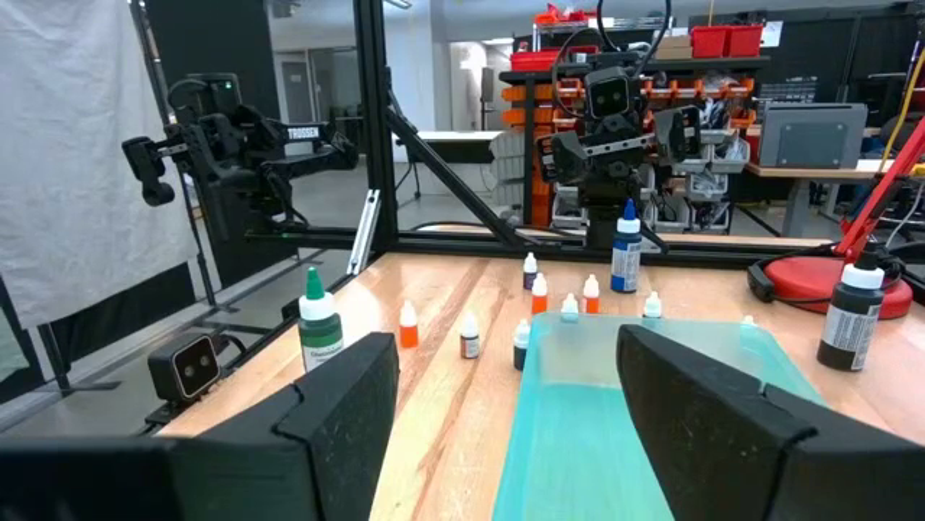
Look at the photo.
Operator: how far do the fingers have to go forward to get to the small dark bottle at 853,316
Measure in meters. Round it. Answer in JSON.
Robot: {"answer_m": 0.27}
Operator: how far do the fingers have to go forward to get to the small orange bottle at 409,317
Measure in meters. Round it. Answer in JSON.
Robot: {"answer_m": 0.34}
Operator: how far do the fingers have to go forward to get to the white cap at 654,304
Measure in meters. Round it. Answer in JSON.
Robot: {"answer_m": 0.35}
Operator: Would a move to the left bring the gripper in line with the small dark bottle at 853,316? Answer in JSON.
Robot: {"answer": false}
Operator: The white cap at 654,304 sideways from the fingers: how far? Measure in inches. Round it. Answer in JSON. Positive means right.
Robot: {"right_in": 8}
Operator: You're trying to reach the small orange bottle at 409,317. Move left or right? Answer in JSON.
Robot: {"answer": "left"}
